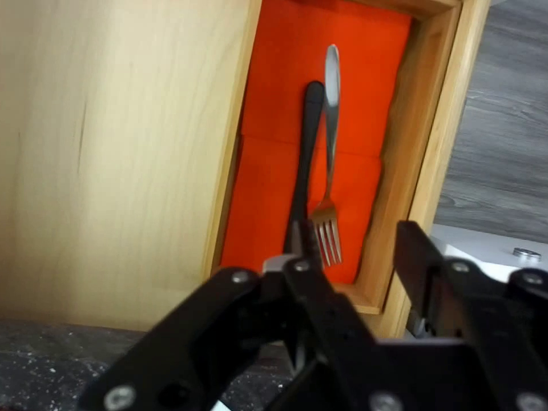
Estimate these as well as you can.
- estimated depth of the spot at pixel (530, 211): 122.4 cm.
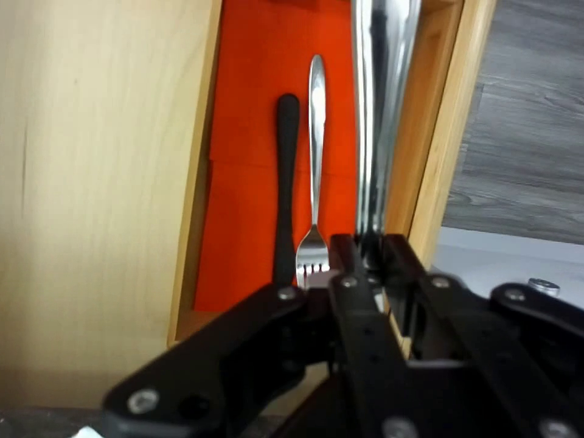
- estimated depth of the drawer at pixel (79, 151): 32.1 cm.
